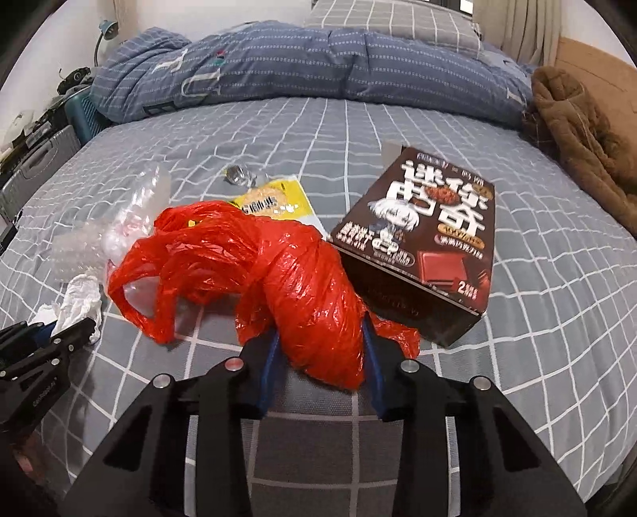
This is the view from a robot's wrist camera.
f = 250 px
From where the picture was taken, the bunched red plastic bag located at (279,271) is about 9 centimeters away.
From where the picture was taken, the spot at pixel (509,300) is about 15 centimeters away.
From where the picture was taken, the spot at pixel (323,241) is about 11 centimeters away.
